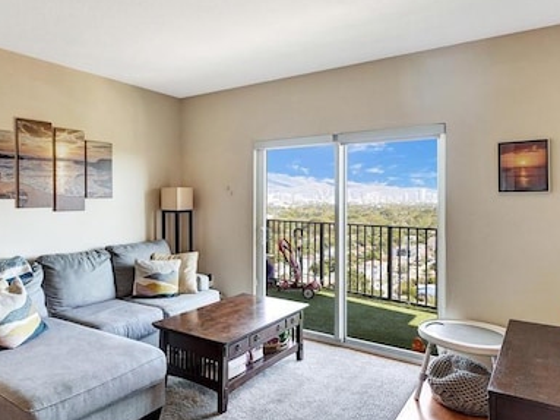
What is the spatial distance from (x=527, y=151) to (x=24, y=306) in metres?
3.47

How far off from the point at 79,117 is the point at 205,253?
1.94m

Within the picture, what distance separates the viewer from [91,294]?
10.9 feet

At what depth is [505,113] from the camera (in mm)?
3256

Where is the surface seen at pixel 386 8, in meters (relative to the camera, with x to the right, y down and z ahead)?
(0.63, -1.23, 2.69)

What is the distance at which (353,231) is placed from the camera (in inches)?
160

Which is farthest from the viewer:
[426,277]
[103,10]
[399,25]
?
[426,277]

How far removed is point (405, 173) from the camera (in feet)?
12.4

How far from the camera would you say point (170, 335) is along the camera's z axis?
2793 mm

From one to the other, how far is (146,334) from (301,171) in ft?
6.95

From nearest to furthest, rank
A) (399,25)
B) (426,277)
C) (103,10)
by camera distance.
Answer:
(103,10), (399,25), (426,277)

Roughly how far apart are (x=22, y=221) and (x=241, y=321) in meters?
1.94

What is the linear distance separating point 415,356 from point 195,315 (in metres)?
1.85

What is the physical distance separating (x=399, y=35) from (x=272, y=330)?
7.51ft

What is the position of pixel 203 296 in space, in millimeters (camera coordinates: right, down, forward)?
(-696, 774, 3723)

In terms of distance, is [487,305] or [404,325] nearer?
[487,305]

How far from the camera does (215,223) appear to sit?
4.56 meters

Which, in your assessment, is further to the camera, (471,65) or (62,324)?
(471,65)

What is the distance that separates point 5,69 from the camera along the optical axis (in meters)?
3.02

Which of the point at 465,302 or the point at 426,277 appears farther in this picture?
the point at 426,277

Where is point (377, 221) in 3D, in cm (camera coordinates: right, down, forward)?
(87, 11, 405)

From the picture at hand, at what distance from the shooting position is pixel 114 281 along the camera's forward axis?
3599 millimetres

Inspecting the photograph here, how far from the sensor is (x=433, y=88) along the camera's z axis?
3486 mm
